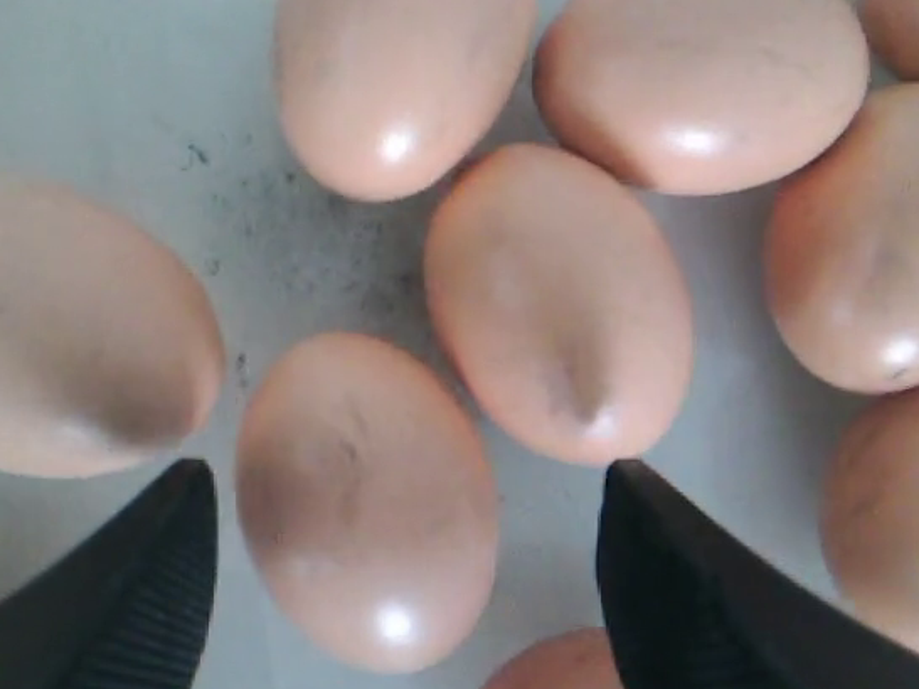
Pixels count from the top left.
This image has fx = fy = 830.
What distance along the pointing axis separates the jaws from the brown egg at (702, 69), in m? No need to be exact.
=> About 0.03 metres
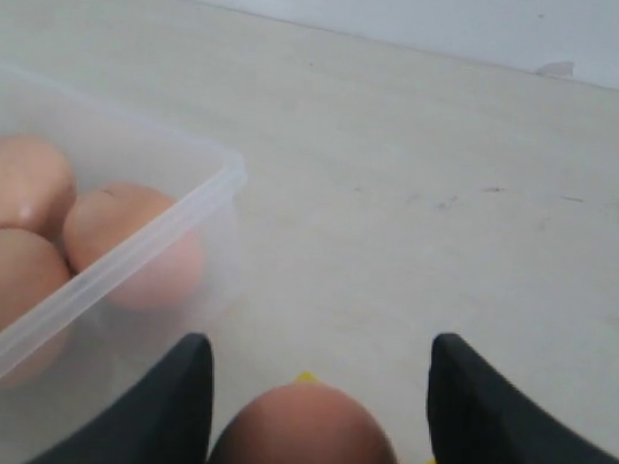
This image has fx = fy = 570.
What distance along the pointing axis separates the jaws from the box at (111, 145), in m? No need to be exact.
=> About 0.13 metres
